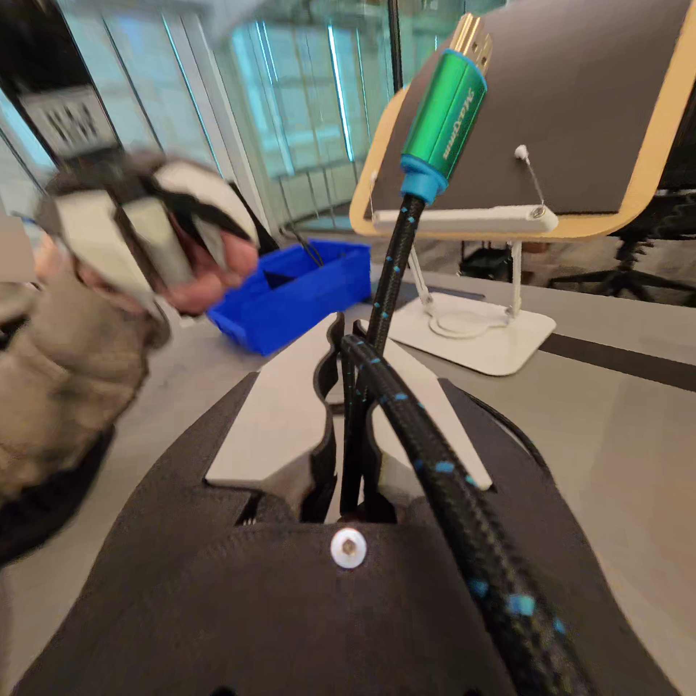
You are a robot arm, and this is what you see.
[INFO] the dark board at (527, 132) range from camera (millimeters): 315
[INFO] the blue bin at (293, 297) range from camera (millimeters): 486
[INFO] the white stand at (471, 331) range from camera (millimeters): 430
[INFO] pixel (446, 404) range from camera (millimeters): 84
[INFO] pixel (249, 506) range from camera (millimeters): 60
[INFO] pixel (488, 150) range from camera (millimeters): 336
